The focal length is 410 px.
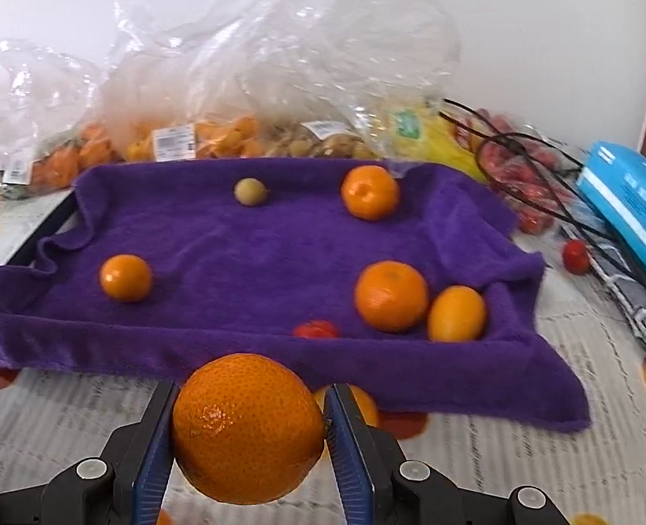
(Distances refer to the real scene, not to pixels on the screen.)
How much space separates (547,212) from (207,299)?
27.2cm

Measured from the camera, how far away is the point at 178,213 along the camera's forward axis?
33.2 cm

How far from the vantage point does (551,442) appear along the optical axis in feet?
0.581

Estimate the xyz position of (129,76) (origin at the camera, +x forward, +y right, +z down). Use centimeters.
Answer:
(28.9, -15.7, -16.3)

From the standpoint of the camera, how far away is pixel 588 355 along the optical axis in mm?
221

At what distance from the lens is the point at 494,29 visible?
0.409 meters

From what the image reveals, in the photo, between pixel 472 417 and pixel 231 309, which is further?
pixel 231 309

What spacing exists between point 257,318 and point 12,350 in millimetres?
153

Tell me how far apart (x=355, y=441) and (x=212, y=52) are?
1.112ft

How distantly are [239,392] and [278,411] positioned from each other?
0.036 ft

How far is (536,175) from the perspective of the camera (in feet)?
1.118

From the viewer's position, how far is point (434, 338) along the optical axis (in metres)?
0.214

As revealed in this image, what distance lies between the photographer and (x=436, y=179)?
1.077 ft

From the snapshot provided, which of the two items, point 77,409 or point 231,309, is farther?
point 231,309

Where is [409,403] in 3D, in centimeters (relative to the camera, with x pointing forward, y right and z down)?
(19.1, 4.5, 6.9)

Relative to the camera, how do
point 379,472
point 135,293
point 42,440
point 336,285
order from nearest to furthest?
point 379,472 → point 42,440 → point 135,293 → point 336,285

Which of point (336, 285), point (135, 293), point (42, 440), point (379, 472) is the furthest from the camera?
point (336, 285)

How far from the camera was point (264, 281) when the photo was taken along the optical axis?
0.264 metres

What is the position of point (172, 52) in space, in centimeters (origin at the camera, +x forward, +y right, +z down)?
(22.4, -9.1, -13.9)

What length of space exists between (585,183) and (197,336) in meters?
0.377

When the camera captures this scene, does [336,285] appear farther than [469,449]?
Yes

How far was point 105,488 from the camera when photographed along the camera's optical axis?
6.3 cm

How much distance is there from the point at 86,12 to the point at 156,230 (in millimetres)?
364
